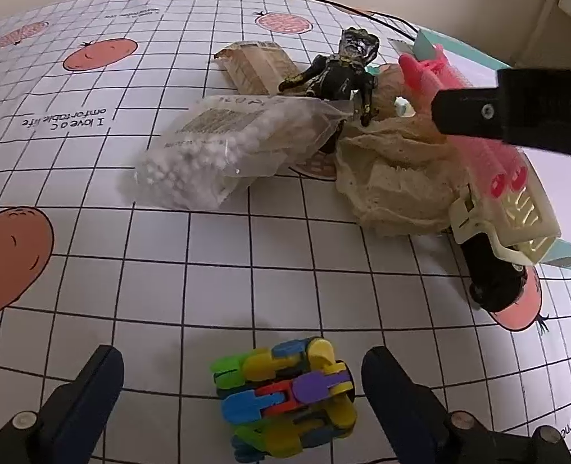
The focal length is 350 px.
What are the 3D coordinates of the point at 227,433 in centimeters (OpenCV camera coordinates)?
(-2.0, 7.4, 11.1)

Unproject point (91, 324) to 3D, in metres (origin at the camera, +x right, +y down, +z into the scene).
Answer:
(-0.080, 0.038, 0.124)

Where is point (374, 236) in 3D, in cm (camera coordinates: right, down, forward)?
(4.7, 0.2, 17.9)

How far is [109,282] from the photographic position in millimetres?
136

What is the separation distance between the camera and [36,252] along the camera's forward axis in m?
0.14

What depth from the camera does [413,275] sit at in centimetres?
16.9

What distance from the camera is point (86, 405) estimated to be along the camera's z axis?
7.0cm

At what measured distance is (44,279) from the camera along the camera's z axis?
0.13 metres

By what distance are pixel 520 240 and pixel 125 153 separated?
0.21 m

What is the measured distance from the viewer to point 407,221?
16.8 centimetres

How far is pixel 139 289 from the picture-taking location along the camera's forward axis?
0.14 m

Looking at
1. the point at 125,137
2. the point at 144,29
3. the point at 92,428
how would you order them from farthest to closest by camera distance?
1. the point at 144,29
2. the point at 125,137
3. the point at 92,428

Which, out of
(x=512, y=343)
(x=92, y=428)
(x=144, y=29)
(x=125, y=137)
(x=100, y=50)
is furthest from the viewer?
(x=144, y=29)

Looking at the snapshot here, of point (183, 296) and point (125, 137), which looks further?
point (125, 137)

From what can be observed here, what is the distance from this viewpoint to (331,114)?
163 mm

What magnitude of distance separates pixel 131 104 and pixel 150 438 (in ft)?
0.67

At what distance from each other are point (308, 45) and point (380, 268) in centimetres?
24.6

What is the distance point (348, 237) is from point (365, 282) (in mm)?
26

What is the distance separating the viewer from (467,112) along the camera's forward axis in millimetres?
111

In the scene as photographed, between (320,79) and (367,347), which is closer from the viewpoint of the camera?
(367,347)

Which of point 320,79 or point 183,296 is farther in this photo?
point 320,79

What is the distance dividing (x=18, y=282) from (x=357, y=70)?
220 millimetres

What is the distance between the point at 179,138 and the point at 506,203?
0.15 meters
